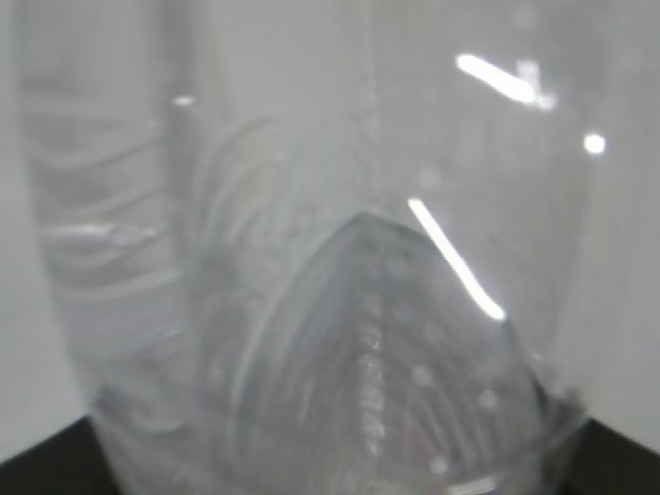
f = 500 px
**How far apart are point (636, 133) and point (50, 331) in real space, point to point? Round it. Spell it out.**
forty-three centimetres

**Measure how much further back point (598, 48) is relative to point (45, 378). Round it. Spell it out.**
seven centimetres

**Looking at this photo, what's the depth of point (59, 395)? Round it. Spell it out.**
thirty-three centimetres

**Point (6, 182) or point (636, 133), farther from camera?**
point (636, 133)

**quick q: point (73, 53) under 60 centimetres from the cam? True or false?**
true

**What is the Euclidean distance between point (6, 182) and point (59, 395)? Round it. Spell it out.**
fourteen centimetres

